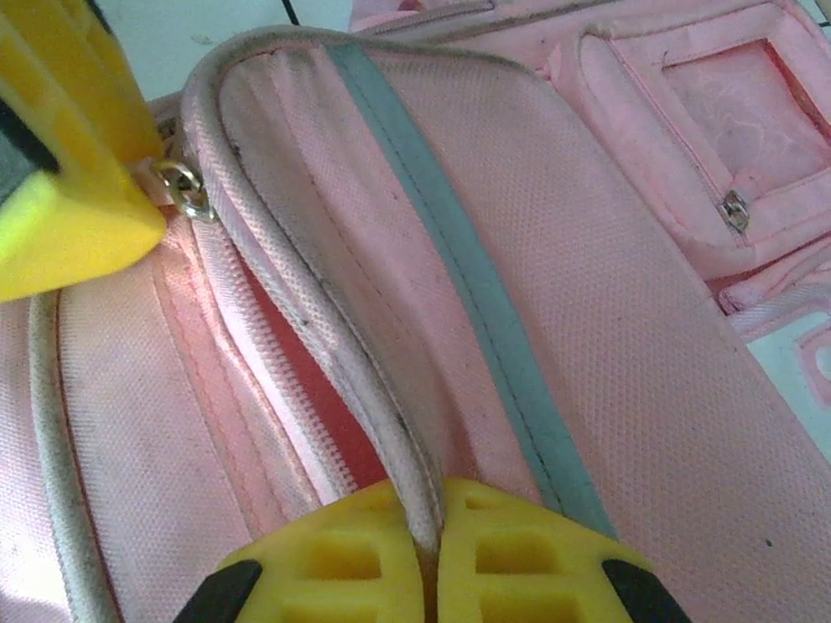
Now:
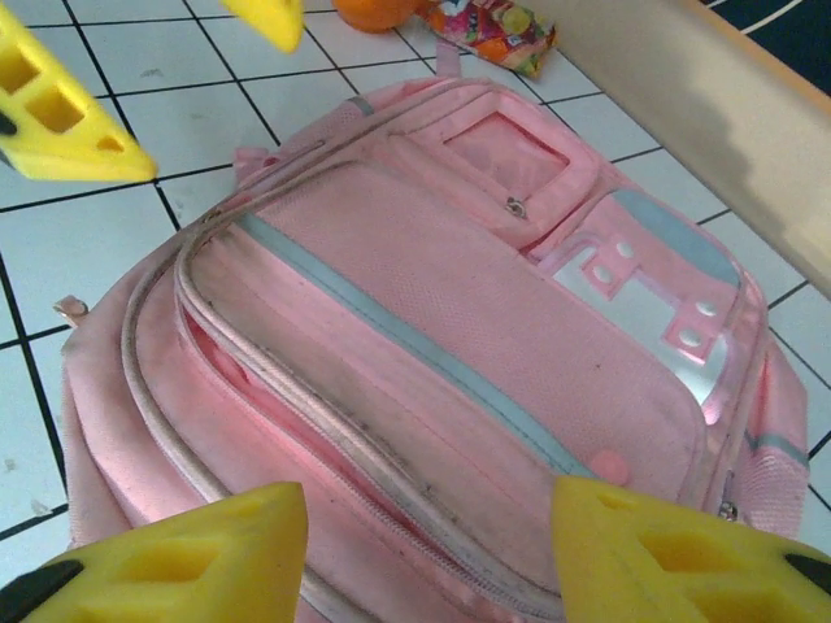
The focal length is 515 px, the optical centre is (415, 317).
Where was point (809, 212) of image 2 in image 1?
out of view
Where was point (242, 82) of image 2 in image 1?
out of view
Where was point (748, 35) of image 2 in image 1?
out of view
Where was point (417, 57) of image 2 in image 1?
out of view
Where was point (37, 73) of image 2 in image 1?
out of view
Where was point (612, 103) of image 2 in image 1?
out of view
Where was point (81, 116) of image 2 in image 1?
out of view
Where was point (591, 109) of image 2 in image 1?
out of view
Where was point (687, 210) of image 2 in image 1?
out of view
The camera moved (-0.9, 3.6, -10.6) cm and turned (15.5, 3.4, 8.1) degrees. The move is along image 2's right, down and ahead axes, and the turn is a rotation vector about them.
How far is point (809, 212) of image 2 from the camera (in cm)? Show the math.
Match in image 1: out of view, so can't triangulate
Depth ≈ 49.8 cm
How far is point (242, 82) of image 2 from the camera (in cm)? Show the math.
Match in image 1: out of view, so can't triangulate
Depth ≈ 44.5 cm
